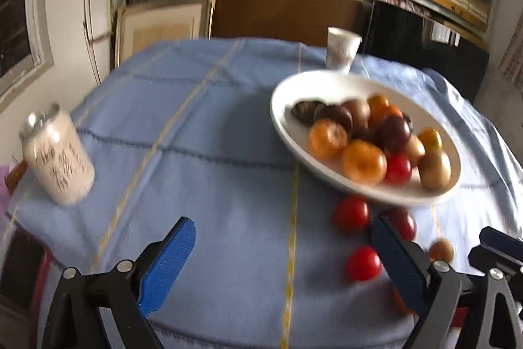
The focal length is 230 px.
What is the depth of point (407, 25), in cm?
94.7
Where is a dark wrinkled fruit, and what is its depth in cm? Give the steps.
Position in the image: (337, 114)
Endpoints: (317, 110), (352, 121)
Span in pixels = sqrt((352 - 317)^2 + (121 - 110)^2) = 37 px
Real span ≈ 4.0 cm
Depth = focal length * real span / span in pixels = 230 * 4.0 / 37 = 24.9 cm
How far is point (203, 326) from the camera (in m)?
0.11
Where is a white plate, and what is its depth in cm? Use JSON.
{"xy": [333, 87], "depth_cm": 33.4}
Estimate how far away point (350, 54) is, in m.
0.41
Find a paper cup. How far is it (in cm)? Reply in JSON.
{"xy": [341, 43], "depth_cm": 39.5}
